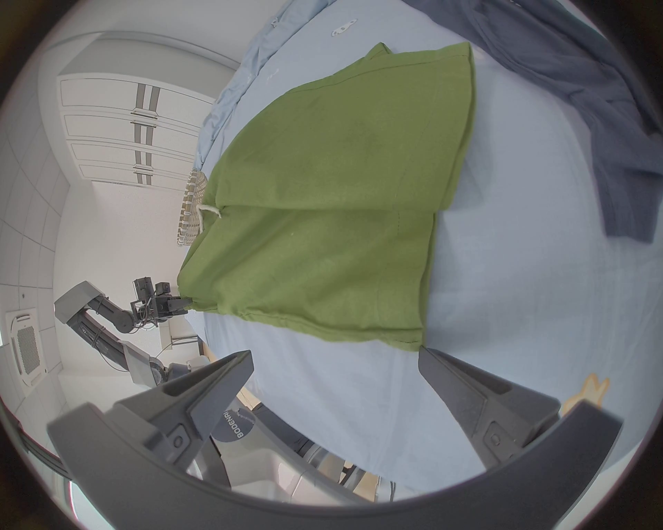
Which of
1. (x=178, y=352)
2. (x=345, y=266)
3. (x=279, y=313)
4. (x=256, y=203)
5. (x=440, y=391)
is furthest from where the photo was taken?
(x=178, y=352)

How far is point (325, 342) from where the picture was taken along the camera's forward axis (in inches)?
5.51

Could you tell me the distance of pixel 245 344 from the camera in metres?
0.245

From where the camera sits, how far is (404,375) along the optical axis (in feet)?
0.316

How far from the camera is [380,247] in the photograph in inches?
4.00

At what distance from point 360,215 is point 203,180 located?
57.9 cm

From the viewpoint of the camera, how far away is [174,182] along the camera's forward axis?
1590 millimetres

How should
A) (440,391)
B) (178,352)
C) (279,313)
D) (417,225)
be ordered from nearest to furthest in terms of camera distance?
1. (440,391)
2. (417,225)
3. (279,313)
4. (178,352)

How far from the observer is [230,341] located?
0.292 meters

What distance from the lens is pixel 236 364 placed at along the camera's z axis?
2.86 inches

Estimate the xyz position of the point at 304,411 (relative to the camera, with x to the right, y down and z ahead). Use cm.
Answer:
(-2.8, 15.2, 15.4)

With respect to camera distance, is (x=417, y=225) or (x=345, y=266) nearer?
(x=417, y=225)

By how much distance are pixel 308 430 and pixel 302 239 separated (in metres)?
0.195

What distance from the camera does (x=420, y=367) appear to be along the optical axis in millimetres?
83

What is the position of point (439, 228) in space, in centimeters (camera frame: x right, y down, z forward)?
(6.0, -2.1, 8.9)

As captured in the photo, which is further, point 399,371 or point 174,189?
point 174,189

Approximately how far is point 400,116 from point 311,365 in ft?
0.669

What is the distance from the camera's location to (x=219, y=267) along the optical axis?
211 mm

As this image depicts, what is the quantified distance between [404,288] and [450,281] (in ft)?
0.083

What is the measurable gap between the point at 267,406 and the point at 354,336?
0.665 ft

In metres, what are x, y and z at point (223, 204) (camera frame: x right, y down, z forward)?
(-0.112, -0.063, 0.165)

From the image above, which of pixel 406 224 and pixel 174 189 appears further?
pixel 174 189

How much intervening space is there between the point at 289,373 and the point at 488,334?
18.0cm
